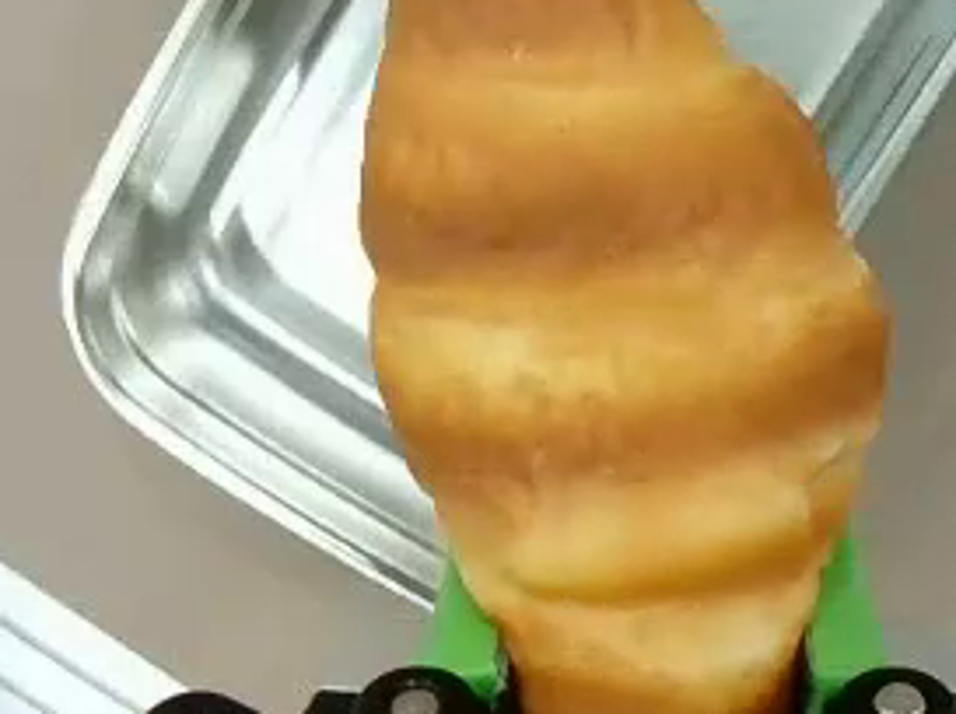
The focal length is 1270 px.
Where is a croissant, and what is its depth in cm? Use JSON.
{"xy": [628, 362], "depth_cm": 10.2}
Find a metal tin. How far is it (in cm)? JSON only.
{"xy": [208, 257], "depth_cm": 27.6}
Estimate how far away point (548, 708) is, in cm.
11.0
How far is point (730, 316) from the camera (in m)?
0.104
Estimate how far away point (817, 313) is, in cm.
10.8
